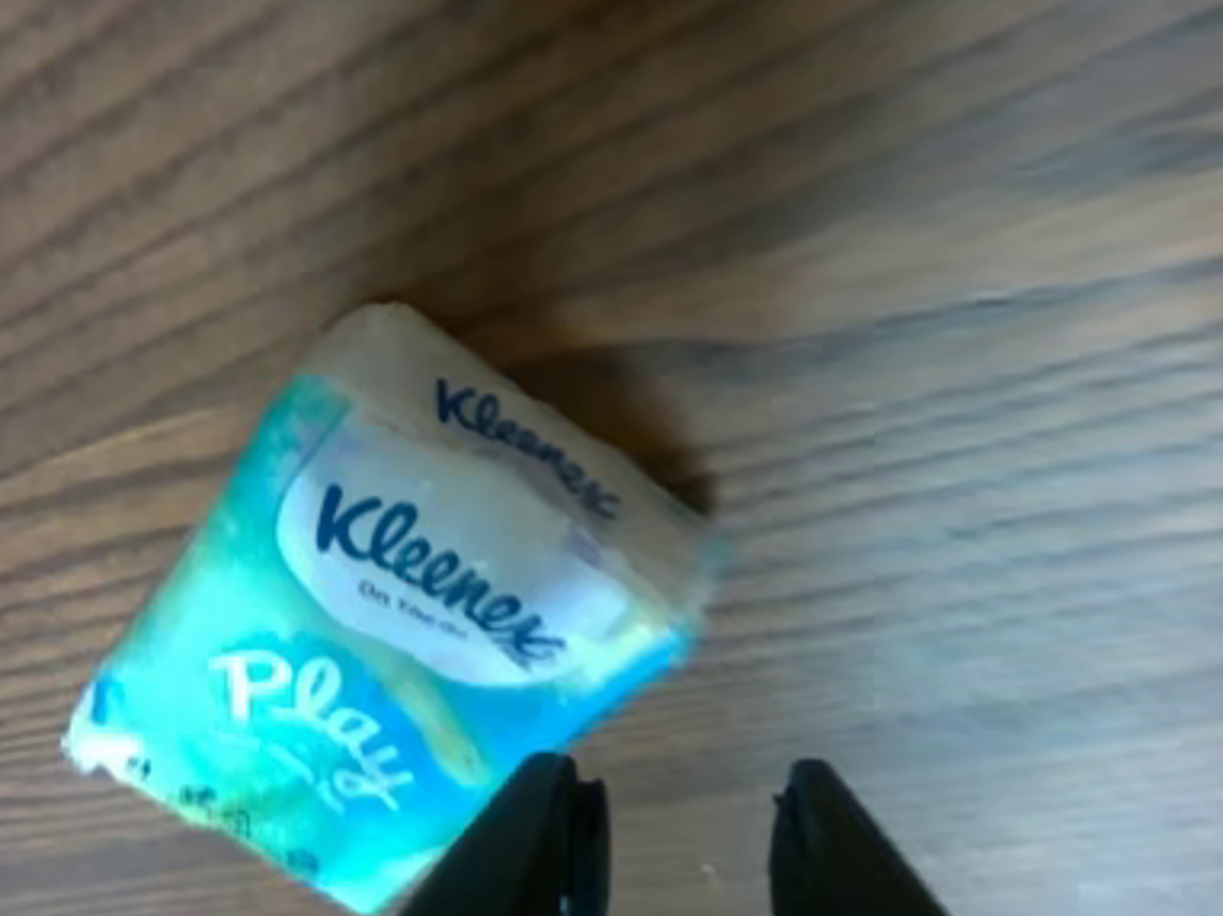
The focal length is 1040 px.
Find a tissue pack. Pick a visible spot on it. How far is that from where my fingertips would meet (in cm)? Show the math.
Where the fingertips would meet: pixel (661, 809), depth ≈ 9.5 cm
Tissue pack: pixel (398, 648), depth ≈ 11.7 cm
Forward = object depth - fingertip depth = 11.7 - 9.5 = 2.2 cm
Right of the fingertips ≈ -3.0 cm
Down from the fingertips ≈ -1.0 cm
Straight-line distance = √(forward² + right² + down²) = √(2.2² + (-3.0)² + (-1.0)²) = 3.9 cm
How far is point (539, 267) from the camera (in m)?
0.122
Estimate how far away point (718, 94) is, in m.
0.109
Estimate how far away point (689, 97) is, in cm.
11.0
